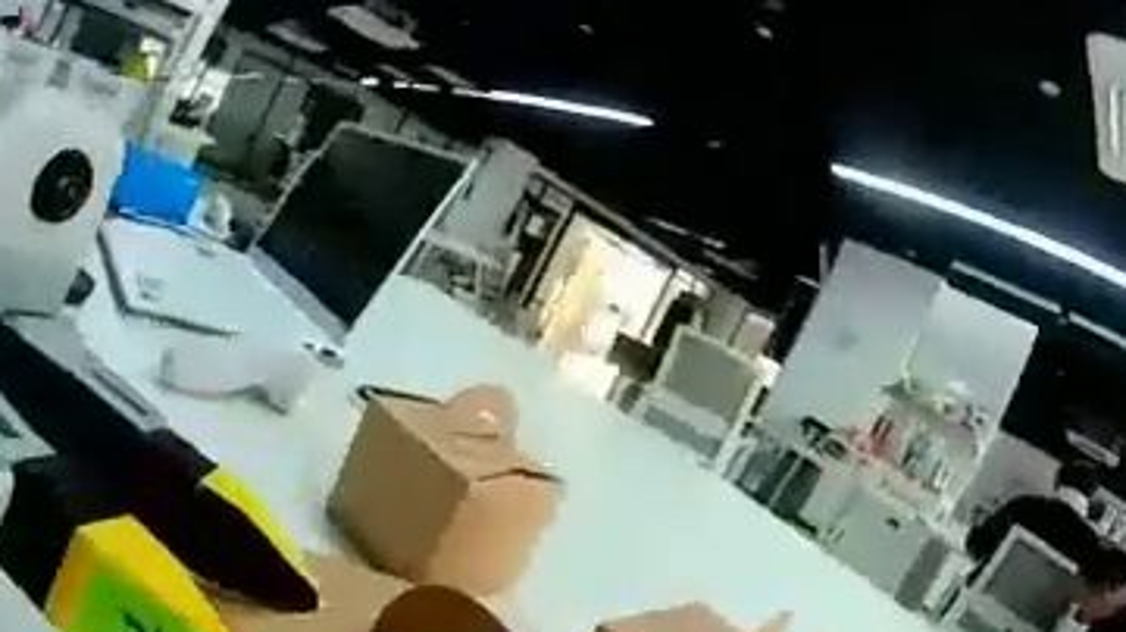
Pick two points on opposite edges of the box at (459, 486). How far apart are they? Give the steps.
Actual size ≈ 12.3 cm
Edges: (354, 443), (545, 522)
Apparent size = √((545 - 354)² + (522 - 443)²) = 207 px
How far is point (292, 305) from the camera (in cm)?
76.6
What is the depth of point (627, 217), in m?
5.231
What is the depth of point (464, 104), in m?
5.199
